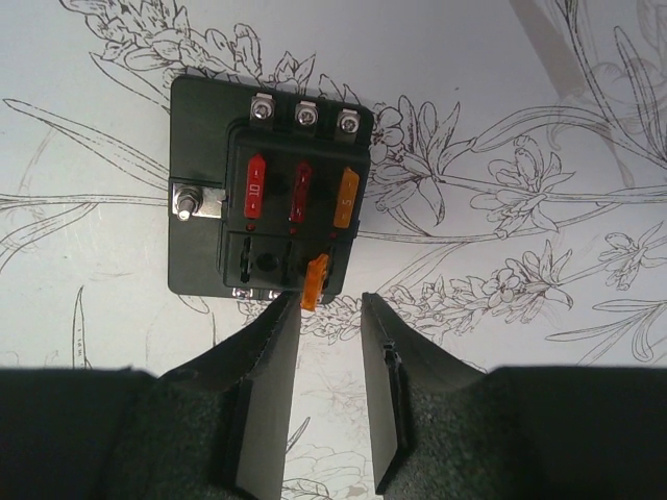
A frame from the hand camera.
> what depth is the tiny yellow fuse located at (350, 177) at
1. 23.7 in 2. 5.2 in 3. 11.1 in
2. 5.2 in
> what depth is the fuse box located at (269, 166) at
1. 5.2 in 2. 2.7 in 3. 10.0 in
1. 5.2 in
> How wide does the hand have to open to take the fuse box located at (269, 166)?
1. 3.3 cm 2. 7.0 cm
2. 7.0 cm
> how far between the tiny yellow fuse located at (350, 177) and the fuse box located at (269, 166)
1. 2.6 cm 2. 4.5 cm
1. 2.6 cm
